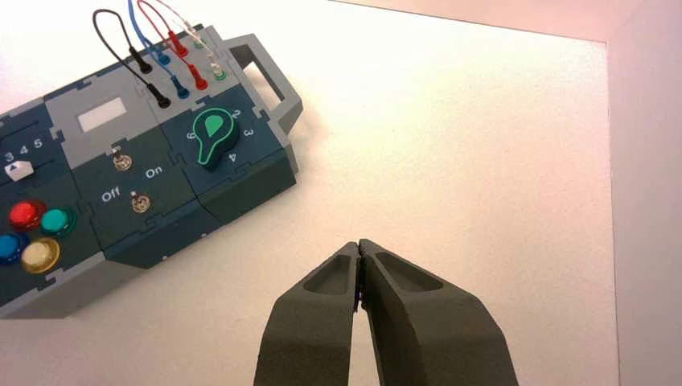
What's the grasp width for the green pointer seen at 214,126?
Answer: Approx. 4.0 centimeters.
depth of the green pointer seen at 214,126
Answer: Approx. 34.5 centimeters.
